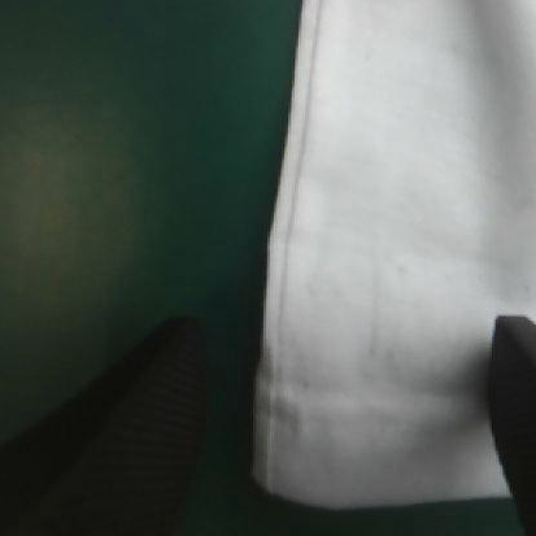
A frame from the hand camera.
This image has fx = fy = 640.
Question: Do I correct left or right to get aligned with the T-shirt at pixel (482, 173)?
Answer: right

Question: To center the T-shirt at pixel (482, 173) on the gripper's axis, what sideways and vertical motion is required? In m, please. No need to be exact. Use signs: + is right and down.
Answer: [0.03, -0.03]

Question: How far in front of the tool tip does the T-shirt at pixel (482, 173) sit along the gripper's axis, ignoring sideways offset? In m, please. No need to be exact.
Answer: 0.02

